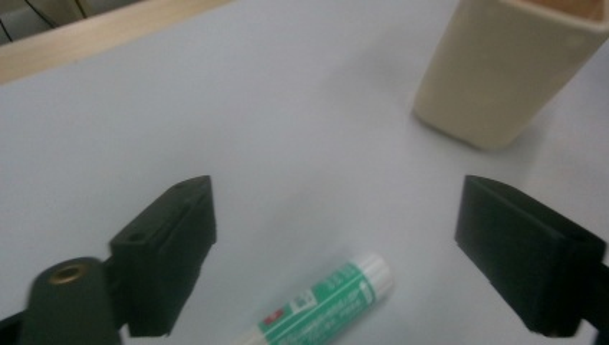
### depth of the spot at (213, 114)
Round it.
0.25m.

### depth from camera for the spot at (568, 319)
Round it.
0.07m.

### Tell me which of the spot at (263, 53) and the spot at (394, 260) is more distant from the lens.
The spot at (263, 53).

